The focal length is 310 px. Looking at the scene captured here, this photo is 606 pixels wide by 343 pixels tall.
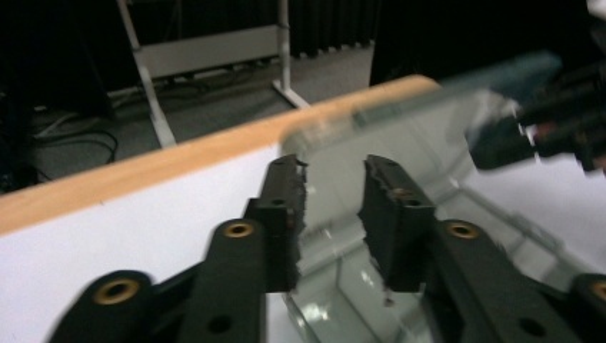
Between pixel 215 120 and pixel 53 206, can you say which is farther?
pixel 215 120

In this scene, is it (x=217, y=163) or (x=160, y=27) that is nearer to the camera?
(x=217, y=163)

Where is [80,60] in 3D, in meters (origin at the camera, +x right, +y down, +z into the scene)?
(-0.924, -0.462, 1.278)

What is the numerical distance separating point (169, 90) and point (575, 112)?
6.750 ft

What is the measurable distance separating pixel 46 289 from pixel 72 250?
3.7 centimetres

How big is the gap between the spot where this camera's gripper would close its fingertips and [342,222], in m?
0.14

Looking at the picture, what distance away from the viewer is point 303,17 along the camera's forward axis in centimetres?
225.3

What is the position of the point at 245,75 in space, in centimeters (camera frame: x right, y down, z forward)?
(-40.1, -66.9, 214.1)

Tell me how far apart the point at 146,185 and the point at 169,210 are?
82mm

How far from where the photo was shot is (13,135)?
143.3 centimetres

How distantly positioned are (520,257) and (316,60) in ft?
7.62

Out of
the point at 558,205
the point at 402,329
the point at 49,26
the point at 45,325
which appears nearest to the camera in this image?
the point at 402,329

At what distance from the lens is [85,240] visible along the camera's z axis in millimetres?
286

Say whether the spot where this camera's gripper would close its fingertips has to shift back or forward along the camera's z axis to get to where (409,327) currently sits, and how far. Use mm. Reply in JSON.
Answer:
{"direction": "forward", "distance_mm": 77}

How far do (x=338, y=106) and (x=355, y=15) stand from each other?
2273 millimetres

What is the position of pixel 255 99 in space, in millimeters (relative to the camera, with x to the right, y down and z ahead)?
(-292, -440, 1884)

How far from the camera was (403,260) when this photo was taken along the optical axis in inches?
3.18

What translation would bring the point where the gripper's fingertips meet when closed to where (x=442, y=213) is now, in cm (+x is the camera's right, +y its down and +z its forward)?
(11.1, 2.9, 15.5)

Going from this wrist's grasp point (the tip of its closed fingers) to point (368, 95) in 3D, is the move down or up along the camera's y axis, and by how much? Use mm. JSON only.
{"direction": "up", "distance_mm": 147}

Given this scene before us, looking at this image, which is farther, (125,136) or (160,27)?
(160,27)

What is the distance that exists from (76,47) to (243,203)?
136.6cm

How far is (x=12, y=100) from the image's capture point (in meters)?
1.50

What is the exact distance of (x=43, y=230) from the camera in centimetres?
29.4

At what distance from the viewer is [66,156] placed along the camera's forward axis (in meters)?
1.43

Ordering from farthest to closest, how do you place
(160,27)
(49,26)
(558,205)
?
1. (160,27)
2. (49,26)
3. (558,205)

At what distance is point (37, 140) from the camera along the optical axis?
1.51m

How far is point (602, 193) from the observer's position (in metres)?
0.34
